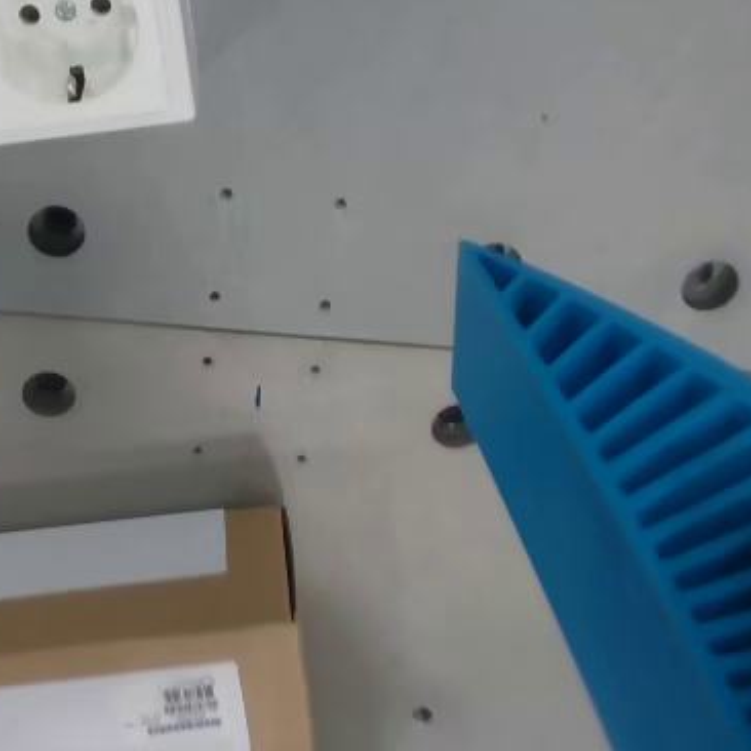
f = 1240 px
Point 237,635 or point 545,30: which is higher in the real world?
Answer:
point 237,635
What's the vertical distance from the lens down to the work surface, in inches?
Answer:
13.9 in
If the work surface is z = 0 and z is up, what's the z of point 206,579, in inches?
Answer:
1.6 in
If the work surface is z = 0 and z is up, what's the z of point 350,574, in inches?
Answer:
0.0 in
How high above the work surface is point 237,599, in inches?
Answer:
2.0 in
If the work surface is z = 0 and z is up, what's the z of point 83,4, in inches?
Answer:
1.3 in
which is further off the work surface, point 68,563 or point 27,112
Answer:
point 27,112
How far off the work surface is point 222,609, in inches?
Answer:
2.2 in
